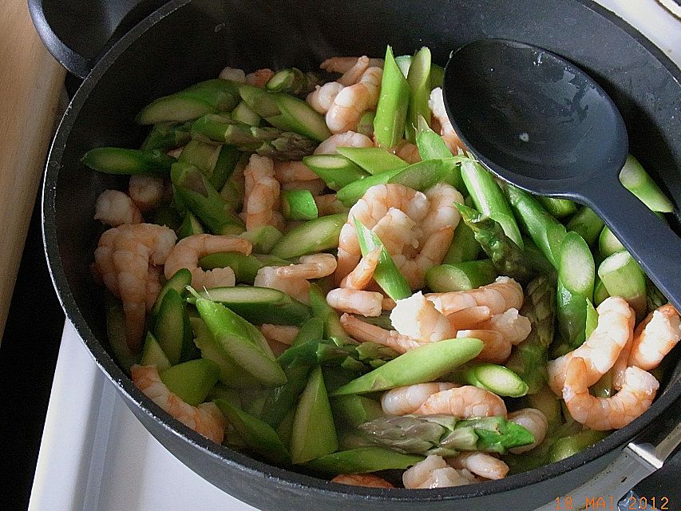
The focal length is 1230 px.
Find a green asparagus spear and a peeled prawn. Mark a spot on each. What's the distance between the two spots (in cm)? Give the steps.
Green asparagus spear: pixel (447, 434), depth ≈ 41.6 cm
Peeled prawn: pixel (134, 270), depth ≈ 45.0 cm
Offset across the image ≈ 12.6 cm
Depth offset = 45.0 - 41.6 = 3.4 cm
Distance = √(offset across the image² + depth offset²) = √(12.6² + 3.4²) = 13.1 cm
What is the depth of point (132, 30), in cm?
46.5
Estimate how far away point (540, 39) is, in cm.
49.6
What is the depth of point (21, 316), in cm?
57.6
